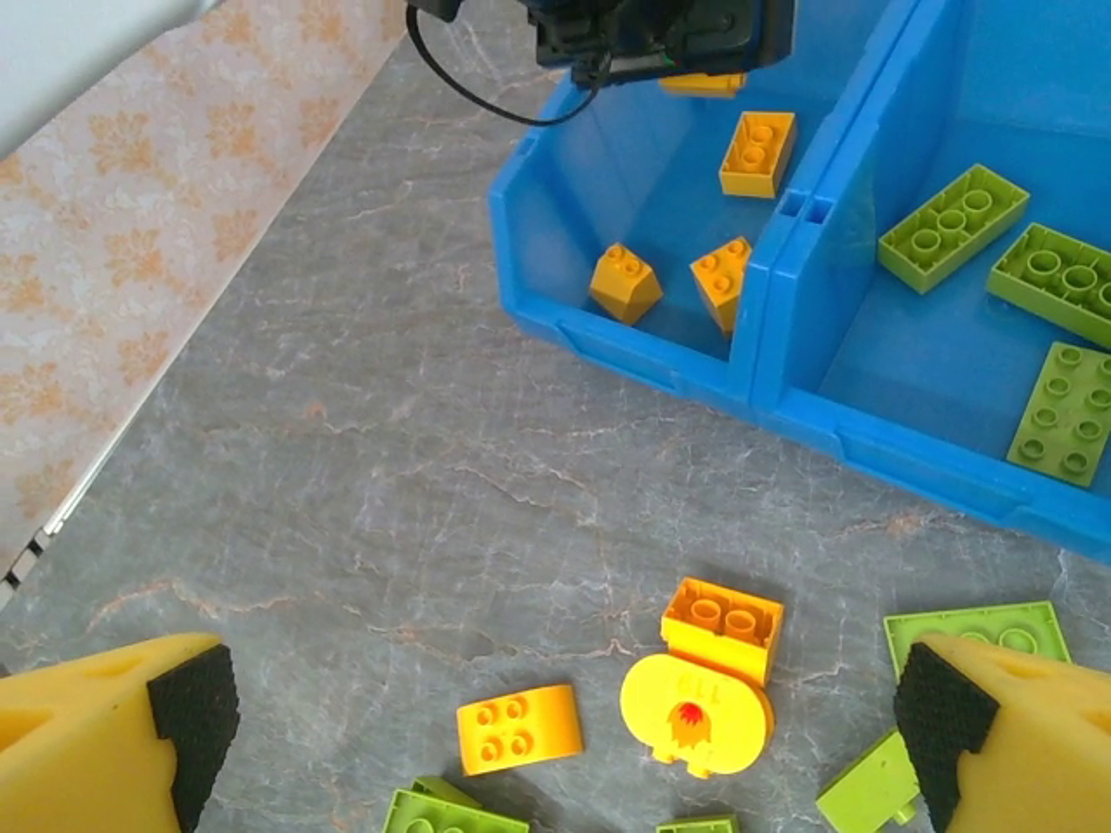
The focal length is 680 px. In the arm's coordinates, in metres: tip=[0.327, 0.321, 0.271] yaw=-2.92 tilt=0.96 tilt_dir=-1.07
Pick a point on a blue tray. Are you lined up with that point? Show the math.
Blue tray: pixel (908, 386)
Where the gripper would land, going straight down: (763, 716)
Gap right in the image ≈ 0.087 m
Gap up in the image ≈ 0.151 m
Image right, in the arm's axes = (cos(yaw), sin(yaw)) = (cos(-2.92), sin(-2.92)) = (-0.976, -0.220)
Image up, in the arm's axes = (-sin(yaw), cos(yaw)) = (0.220, -0.976)
Move = gap right * image right + gap up * image up = 0.087 * (-0.976, -0.220) + 0.151 * (0.220, -0.976) = (-0.052, -0.167) m
Target = tip + move = (0.327, 0.321) + (-0.052, -0.167) = (0.275, 0.154) m
Length of the move = sqrt((-0.052)^2 + (-0.167)^2) = 0.175 m
Lined up (within 0.02 m)? 0.175 >= 0.02, so no
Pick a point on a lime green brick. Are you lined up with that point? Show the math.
Lime green brick: pixel (1054, 276)
Where the gripper would land, going straight down: (763, 716)
Gap right in the image ≈ 0.157 m
Gap up in the image ≈ 0.185 m
Image right, in the arm's axes = (cos(yaw), sin(yaw)) = (cos(-2.92), sin(-2.92)) = (-0.976, -0.220)
Image up, in the arm's axes = (-sin(yaw), cos(yaw)) = (0.220, -0.976)
Move = gap right * image right + gap up * image up = 0.157 * (-0.976, -0.220) + 0.185 * (0.220, -0.976) = (-0.113, -0.215) m
Target = tip + move = (0.327, 0.321) + (-0.113, -0.215) = (0.214, 0.106) m
Length of the move = sqrt((-0.113)^2 + (-0.215)^2) = 0.243 m
Lined up (within 0.02 m)? 0.243 >= 0.02, so no
